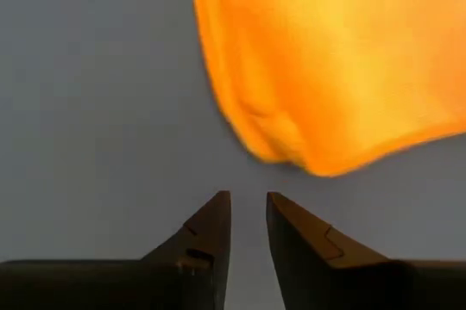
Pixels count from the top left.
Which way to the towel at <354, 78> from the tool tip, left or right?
Easy: right.
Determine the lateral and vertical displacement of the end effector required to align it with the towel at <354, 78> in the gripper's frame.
Move the gripper 54 mm right and 43 mm up.
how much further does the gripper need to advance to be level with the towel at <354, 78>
Looks like 44 mm.
